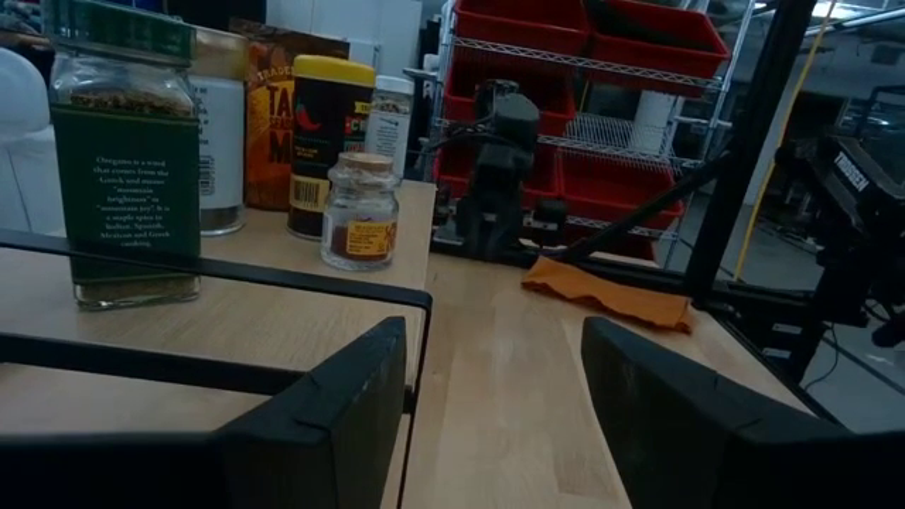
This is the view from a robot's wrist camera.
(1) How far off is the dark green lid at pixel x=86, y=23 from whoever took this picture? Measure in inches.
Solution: 5.9 inches.
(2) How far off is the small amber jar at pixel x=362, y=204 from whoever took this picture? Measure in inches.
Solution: 9.6 inches.
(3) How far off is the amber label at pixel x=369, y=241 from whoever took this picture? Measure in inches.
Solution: 9.8 inches.
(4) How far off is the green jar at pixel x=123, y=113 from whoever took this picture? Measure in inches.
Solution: 6.2 inches.
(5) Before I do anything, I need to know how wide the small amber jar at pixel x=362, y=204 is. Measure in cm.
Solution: 3.8 centimeters.
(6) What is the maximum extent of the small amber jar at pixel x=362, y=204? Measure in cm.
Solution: 6.2 centimeters.
